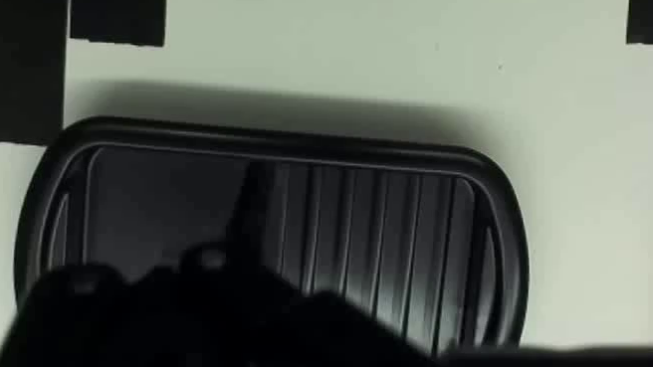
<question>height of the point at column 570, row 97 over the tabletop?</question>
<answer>0 cm</answer>
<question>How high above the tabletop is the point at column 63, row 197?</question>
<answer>2 cm</answer>
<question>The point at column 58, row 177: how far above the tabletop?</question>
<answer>3 cm</answer>
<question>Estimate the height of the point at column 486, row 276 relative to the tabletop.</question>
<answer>2 cm</answer>
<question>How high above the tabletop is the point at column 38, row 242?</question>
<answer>3 cm</answer>
